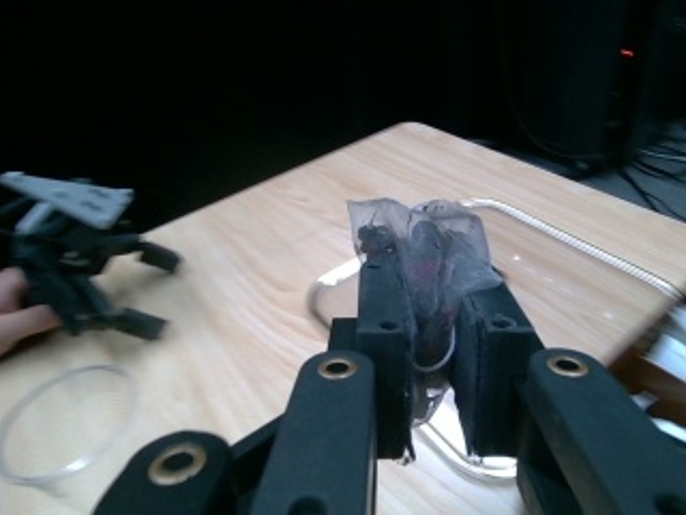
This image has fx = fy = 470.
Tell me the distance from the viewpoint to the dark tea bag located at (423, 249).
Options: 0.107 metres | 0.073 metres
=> 0.107 metres
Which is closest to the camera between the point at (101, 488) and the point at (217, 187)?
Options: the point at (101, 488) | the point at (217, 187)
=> the point at (101, 488)
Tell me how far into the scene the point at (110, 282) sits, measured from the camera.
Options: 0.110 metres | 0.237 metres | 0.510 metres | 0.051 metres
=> 0.510 metres
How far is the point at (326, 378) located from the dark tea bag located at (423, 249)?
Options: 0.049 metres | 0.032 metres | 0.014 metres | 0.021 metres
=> 0.049 metres
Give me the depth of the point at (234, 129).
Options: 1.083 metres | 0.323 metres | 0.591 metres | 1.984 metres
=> 1.083 metres
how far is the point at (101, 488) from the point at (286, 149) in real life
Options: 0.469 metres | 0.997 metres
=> 0.997 metres
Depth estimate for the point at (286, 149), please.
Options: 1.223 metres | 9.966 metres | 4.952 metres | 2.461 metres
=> 1.223 metres
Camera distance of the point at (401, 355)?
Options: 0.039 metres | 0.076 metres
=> 0.076 metres
